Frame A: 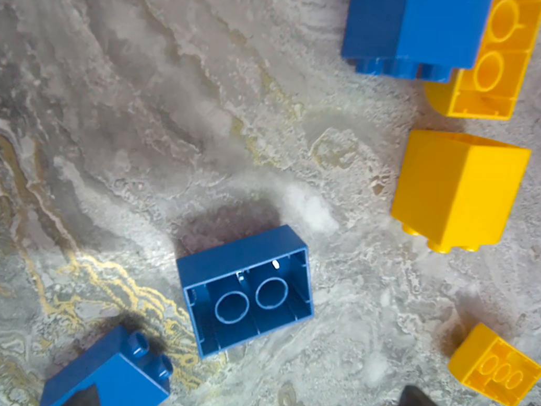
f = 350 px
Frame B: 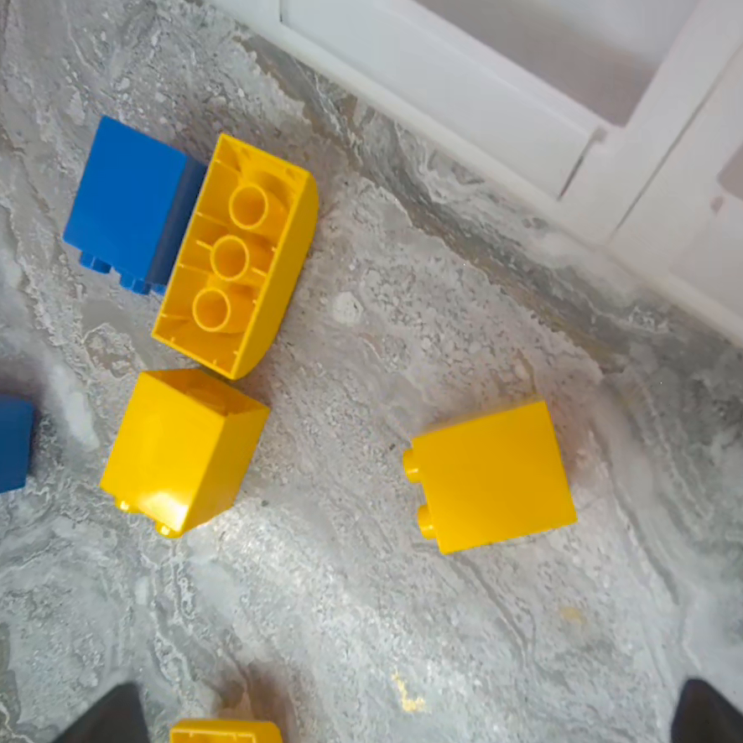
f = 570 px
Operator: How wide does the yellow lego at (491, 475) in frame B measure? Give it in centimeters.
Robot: Looks like 3.9cm.
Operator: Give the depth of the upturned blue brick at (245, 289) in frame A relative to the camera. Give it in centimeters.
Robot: Estimated at 13.9cm.
